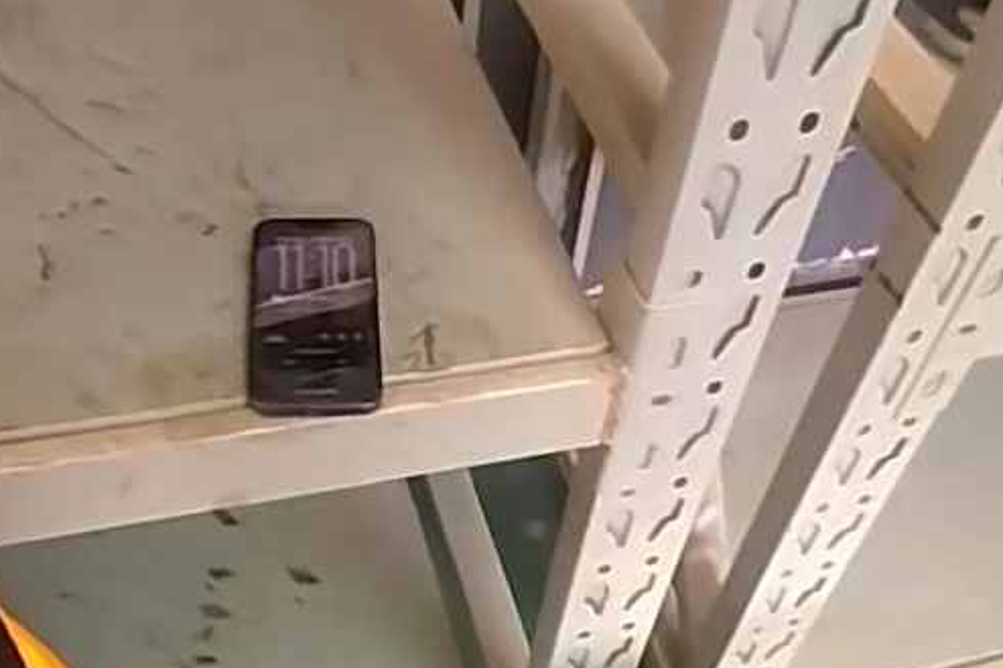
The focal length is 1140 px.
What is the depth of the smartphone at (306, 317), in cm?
64.1
